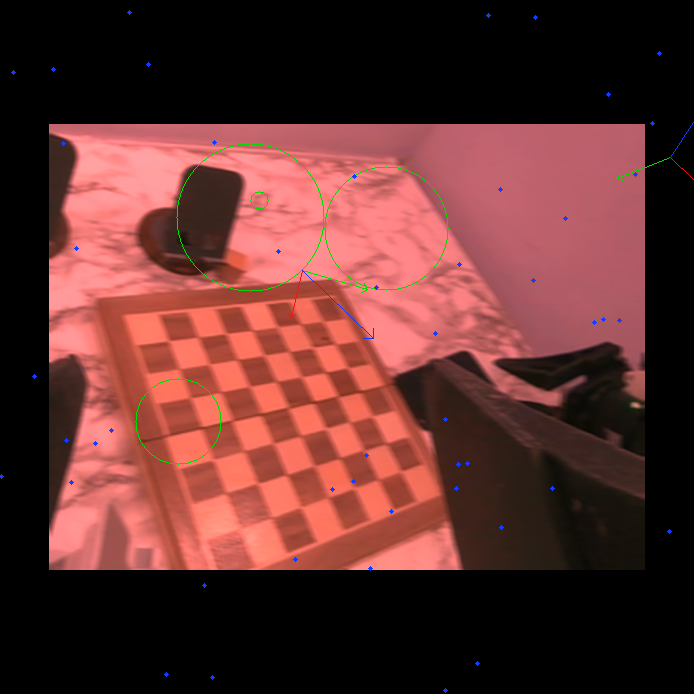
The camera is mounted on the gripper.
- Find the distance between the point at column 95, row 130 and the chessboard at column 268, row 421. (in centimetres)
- 41.0 centimetres.
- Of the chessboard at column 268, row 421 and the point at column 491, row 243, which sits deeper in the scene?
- The point at column 491, row 243.
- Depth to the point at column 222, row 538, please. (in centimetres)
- 46.7 centimetres.
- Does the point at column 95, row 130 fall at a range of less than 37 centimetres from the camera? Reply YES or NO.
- NO.
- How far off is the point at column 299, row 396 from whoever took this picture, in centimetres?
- 58.2 centimetres.
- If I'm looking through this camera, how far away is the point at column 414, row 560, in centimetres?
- 58.5 centimetres.
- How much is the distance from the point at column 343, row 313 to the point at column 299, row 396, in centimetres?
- 13.8 centimetres.
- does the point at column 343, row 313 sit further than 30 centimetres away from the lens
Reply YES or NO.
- YES.
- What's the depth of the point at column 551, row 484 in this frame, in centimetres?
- 8.9 centimetres.
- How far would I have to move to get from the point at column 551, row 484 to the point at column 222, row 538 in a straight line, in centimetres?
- 41.8 centimetres.
